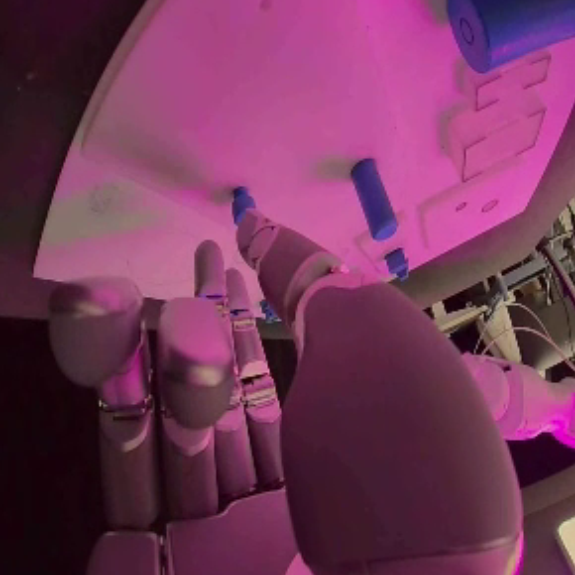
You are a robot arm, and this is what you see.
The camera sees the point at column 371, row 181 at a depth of 14.5 cm.
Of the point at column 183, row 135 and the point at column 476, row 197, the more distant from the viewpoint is the point at column 476, row 197.
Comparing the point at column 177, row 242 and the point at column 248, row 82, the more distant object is the point at column 177, row 242.
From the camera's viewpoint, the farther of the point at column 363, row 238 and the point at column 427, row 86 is the point at column 363, row 238.
